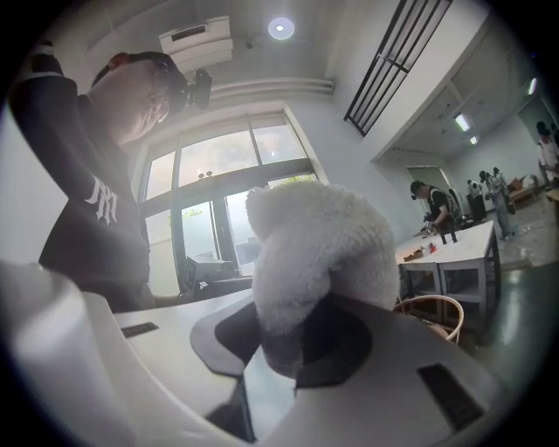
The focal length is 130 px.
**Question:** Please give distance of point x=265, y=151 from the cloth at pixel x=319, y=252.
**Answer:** ~2.79 m

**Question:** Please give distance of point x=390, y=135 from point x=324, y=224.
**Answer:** ~2.77 m

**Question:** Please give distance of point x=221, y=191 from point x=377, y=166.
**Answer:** ~3.01 m

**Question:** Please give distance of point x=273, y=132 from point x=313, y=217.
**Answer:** ~3.26 m

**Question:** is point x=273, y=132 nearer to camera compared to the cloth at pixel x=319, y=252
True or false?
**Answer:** false

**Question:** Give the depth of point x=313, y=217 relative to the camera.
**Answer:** ~0.07 m

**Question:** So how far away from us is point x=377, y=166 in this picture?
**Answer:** ~2.20 m

